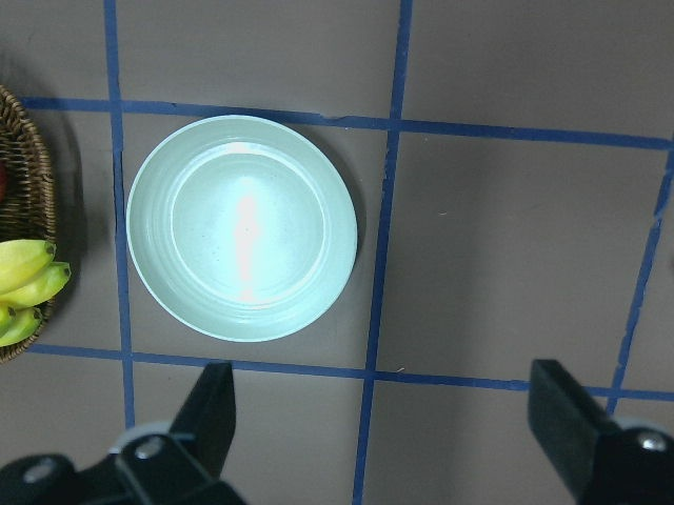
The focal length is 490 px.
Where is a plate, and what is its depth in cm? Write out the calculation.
Position in the image: (242, 236)
Edge pixels: (126, 228), (356, 228)
Span in the image = 356 − 126 = 230 px
Physical span ≈ 19.4 cm
Distance from the camera = focal length × physical span ÷ span in the image = 490 × 19.4 ÷ 230 = 41.3 cm
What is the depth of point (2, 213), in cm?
43.3
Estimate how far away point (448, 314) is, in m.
0.46
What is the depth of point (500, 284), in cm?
44.8
